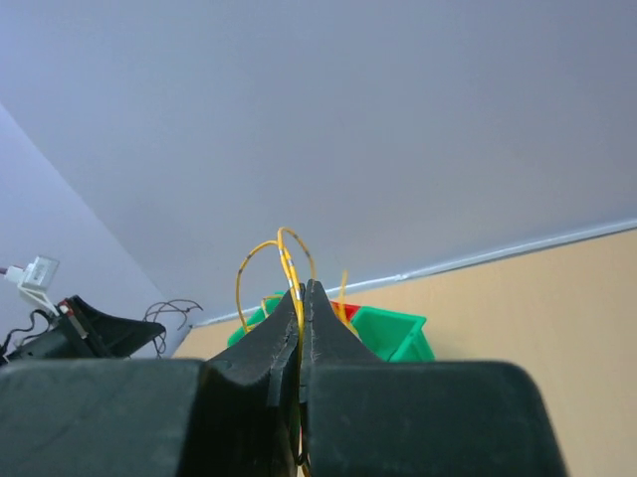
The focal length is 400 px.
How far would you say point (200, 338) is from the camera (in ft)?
3.12

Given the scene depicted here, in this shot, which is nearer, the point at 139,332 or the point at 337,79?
the point at 139,332

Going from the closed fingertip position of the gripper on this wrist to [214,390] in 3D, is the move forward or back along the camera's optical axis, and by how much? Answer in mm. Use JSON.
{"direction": "back", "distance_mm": 112}

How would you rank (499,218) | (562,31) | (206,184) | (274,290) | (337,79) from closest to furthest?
(562,31)
(337,79)
(499,218)
(206,184)
(274,290)

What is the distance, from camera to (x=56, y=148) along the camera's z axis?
858mm

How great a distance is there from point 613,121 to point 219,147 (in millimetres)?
635

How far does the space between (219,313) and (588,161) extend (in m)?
0.86

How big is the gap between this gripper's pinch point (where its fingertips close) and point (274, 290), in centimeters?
79.4

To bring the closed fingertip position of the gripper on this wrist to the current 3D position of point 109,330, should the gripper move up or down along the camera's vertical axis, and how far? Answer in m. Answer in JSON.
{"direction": "down", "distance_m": 0.092}

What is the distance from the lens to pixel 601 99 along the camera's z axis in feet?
1.76

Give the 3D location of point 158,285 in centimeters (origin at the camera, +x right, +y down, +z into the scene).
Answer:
(-42.3, 11.6, 102.6)

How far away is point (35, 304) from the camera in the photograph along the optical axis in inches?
17.63

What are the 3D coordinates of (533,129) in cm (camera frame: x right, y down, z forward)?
(31.9, -16.7, 58.1)

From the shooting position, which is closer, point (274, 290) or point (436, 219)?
point (436, 219)

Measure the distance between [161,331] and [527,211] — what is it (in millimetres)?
601

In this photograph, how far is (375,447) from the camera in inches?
1.17

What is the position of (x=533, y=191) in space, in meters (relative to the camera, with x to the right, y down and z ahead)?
(0.346, -0.081, 0.633)

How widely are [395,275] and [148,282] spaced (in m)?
0.63

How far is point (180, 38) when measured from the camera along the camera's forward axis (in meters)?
0.64

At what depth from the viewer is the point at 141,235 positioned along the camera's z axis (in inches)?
36.73

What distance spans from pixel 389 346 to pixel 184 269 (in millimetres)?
576

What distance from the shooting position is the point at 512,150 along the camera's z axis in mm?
607

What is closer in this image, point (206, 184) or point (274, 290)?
point (206, 184)

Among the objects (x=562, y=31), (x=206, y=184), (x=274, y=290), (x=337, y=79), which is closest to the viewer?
(x=562, y=31)

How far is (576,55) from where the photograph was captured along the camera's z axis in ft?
1.69

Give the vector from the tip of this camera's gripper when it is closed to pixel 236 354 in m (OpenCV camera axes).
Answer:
(-0.012, 0.004, -0.067)

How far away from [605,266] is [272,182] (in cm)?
56.3
